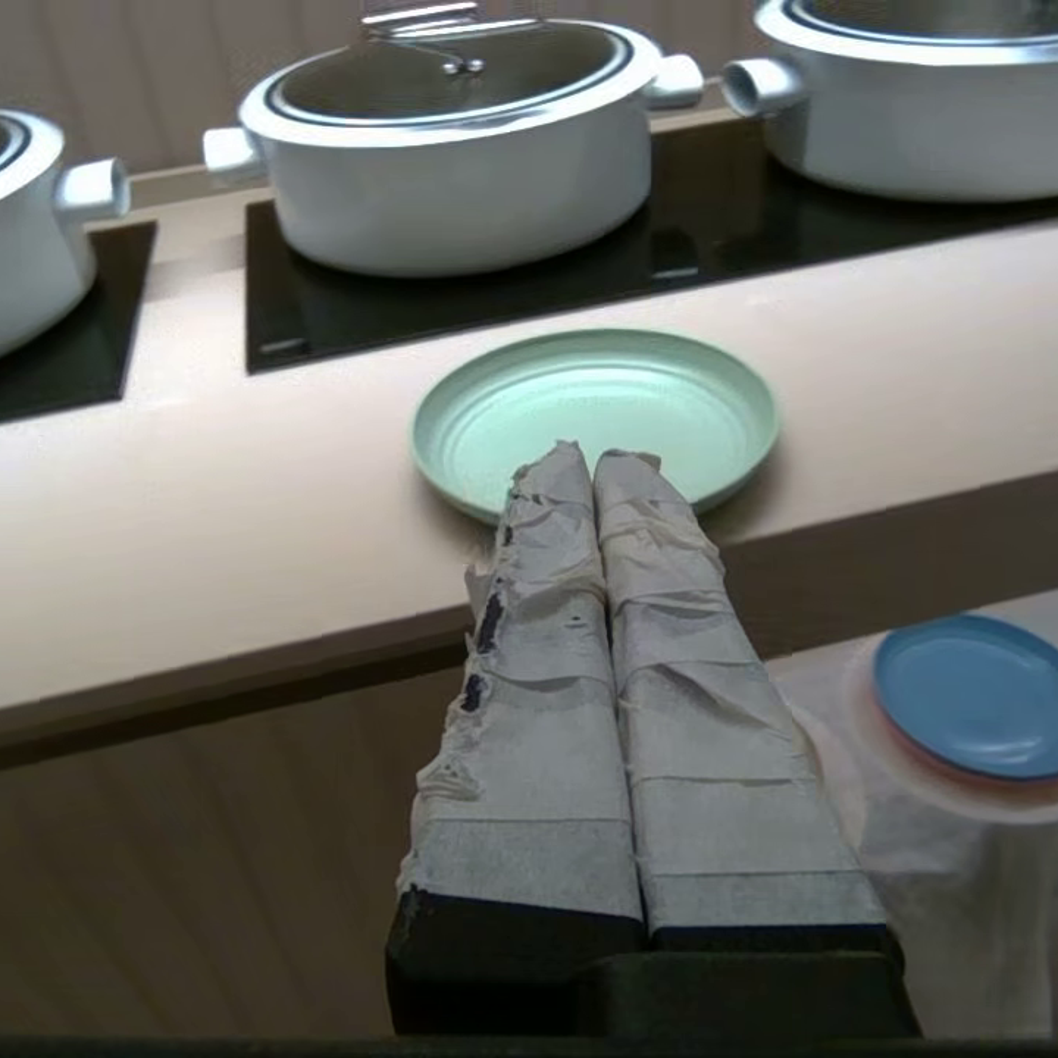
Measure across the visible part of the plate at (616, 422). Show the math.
Physical size ≈ 20.2 cm
Edge pixels: (410, 435), (776, 412)
Size in pixels = √((776 - 410)² + (435 - 412)²) = 367 px
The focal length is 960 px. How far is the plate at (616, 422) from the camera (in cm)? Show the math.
Depth = focal length · physical size / size in pixels = 960 · 20.2 / 367 = 52.8 cm
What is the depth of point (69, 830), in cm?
47.4
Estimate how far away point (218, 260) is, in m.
0.832
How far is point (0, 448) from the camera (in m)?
0.616
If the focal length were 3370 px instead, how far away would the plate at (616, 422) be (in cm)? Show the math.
Depth = focal length · physical size / size in pixels = 3370 · 20.2 / 367 = 185.5 cm
